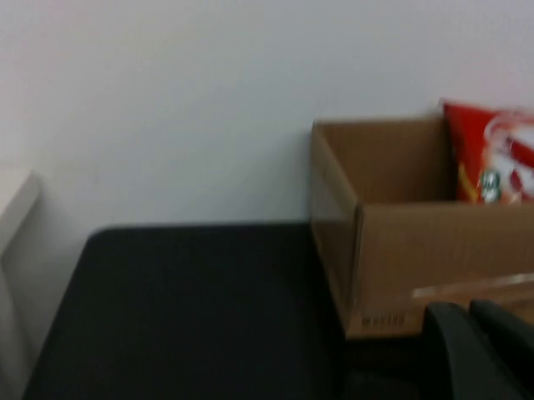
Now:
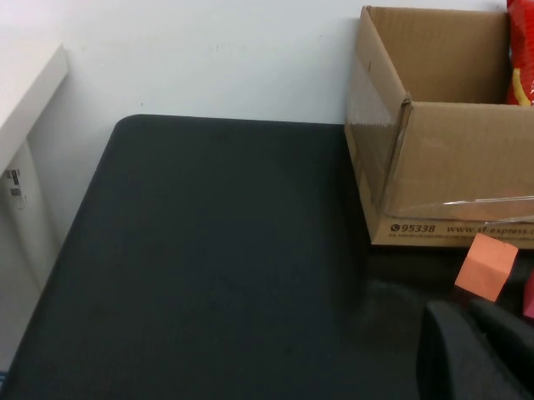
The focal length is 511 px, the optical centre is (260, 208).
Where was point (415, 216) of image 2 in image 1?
[383, 310]
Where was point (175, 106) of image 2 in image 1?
[146, 215]
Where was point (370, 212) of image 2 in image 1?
[340, 308]
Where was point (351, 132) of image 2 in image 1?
[316, 228]
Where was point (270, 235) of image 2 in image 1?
[246, 339]
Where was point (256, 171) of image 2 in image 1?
[228, 273]
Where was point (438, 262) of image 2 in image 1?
[410, 353]
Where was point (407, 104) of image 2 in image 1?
[360, 211]
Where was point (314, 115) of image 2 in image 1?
[280, 214]
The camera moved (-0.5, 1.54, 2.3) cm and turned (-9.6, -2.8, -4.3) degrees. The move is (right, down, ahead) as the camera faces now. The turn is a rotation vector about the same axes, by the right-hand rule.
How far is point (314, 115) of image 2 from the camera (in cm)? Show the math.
Match in image 1: (280, 214)
Lens distortion: small
Without the rotation = (280, 214) rotated by (9.6, 2.8, 4.3) degrees = (308, 130)
Parallax in y = 130 − 115 = 15 px
Pixels from centre = 130 − 208 = -78 px
Depth = (focal length × move down − pixels from centre × move ahead) / parallax = (511 × 1.54 − (-78) × 2.3) / 15 = (786.94 − (-179.4)) / 15 = 966.34 / 15 = 64.4 cm
